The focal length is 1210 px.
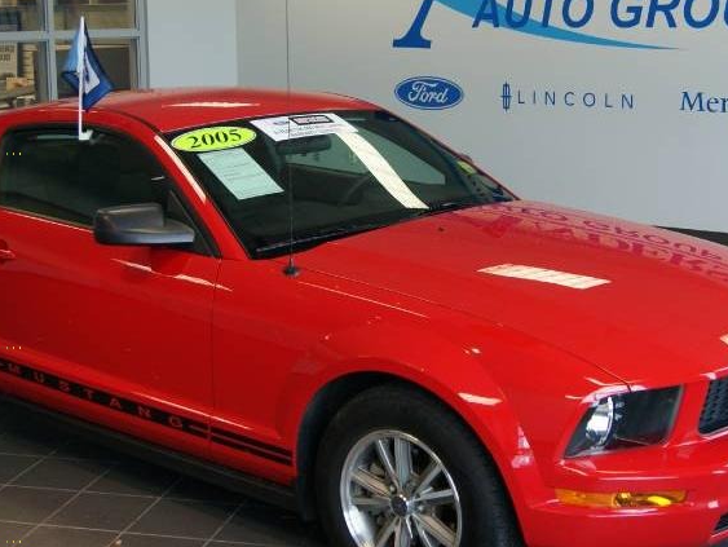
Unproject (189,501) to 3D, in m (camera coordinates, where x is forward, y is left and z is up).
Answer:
(4.42, 0.62, -0.81)

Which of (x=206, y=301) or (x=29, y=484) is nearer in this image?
(x=206, y=301)

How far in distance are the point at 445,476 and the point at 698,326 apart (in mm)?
829

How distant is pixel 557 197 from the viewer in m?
9.66

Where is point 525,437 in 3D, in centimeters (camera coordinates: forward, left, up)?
(317, -42, -43)

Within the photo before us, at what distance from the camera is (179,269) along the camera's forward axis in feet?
12.9

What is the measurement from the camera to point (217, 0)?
11.1 meters

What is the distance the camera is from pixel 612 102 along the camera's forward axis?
361 inches

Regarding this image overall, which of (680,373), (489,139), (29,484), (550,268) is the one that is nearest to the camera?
(680,373)

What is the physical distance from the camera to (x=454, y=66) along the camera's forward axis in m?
9.94

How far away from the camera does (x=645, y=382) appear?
313cm

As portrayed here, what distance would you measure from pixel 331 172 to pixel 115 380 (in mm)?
1048

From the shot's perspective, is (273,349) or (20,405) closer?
(273,349)

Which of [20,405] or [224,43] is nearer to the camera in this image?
[20,405]

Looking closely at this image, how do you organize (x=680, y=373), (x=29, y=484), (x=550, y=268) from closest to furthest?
(x=680, y=373) < (x=550, y=268) < (x=29, y=484)

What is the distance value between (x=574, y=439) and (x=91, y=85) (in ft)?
7.84

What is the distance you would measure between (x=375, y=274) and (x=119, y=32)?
739cm

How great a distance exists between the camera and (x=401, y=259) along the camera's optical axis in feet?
12.4

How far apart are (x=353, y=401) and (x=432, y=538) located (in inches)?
17.4

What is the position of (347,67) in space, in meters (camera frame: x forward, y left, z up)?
(10.61, 0.15, 1.81)

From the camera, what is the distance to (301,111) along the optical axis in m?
4.60

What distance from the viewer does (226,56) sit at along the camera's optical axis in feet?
37.1

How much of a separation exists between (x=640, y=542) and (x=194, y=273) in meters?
1.60
